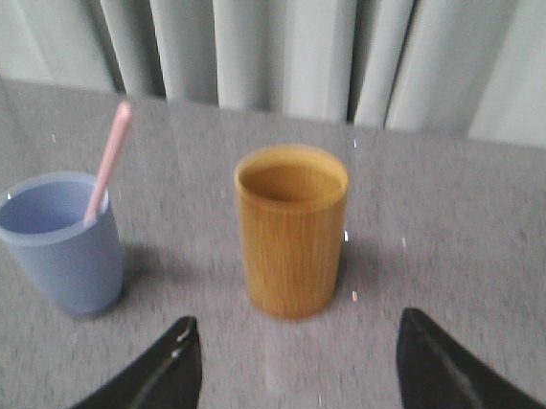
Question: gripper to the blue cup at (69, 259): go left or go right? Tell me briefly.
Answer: My answer: left.

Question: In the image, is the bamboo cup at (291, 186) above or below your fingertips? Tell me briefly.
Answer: In the image, the bamboo cup at (291, 186) is above the fingertips.

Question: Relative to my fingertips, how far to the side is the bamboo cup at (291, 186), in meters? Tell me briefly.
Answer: For the bamboo cup at (291, 186): 0.010 m to the left.

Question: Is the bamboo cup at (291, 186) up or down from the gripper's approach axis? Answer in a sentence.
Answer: For pointing at the bamboo cup at (291, 186), the required vertical shift in the gripper's frame is down.

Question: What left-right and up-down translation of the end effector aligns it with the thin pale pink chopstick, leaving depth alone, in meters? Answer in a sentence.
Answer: Move 0.107 m to the left and 0.028 m up to align with the thin pale pink chopstick.

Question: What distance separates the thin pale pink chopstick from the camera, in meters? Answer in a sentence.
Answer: That's 0.280 m.

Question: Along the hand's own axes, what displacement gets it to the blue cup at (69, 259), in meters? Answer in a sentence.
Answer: In the tool frame, the offset from the fingertips to the blue cup at (69, 259) is 0.163 m to the left, 0.071 m down and 0.200 m forward.

